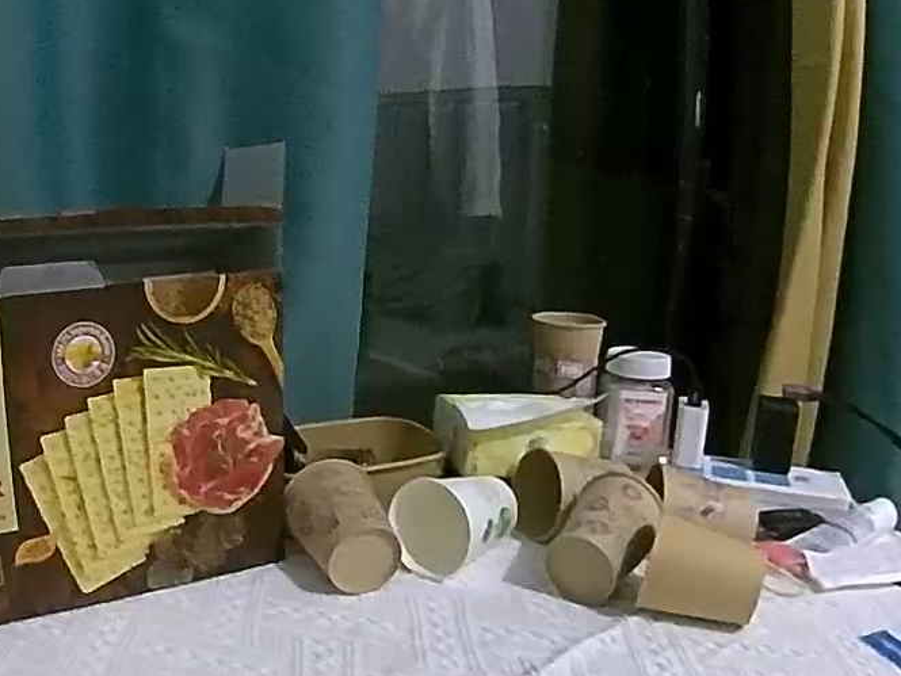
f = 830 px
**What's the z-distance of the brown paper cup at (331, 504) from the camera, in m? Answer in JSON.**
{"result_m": 0.603}

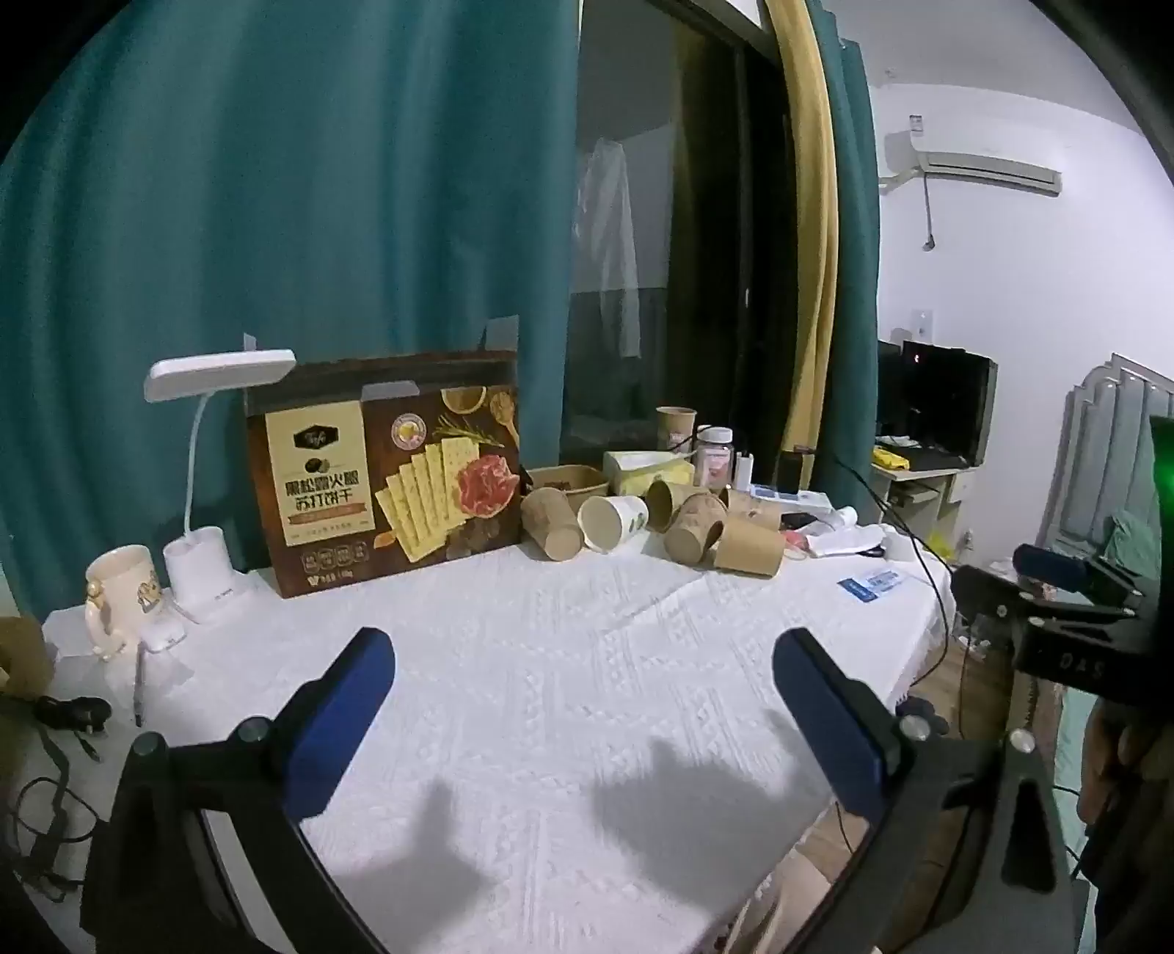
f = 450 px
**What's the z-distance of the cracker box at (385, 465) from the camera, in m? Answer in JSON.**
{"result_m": 0.489}

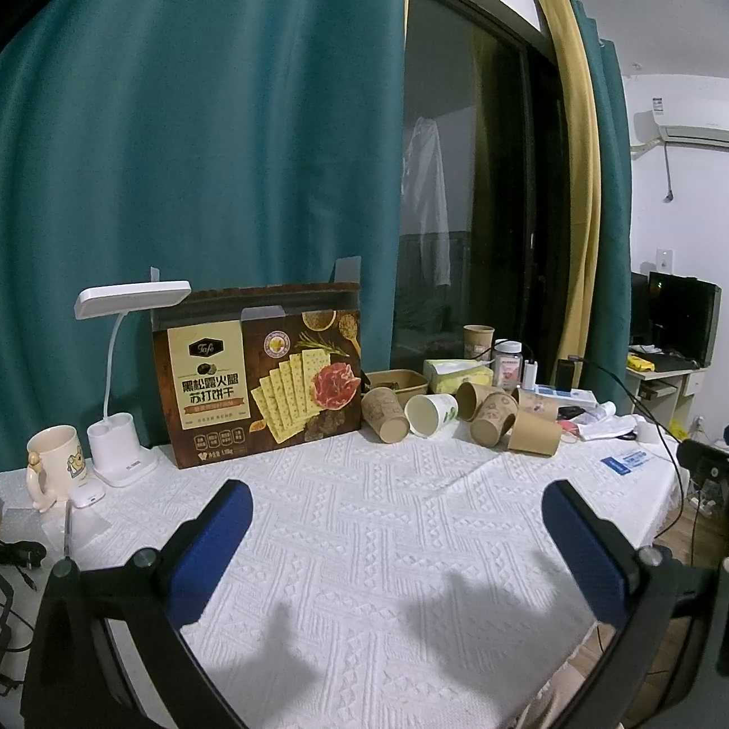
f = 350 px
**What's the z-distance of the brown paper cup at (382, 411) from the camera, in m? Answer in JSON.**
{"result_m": 0.590}

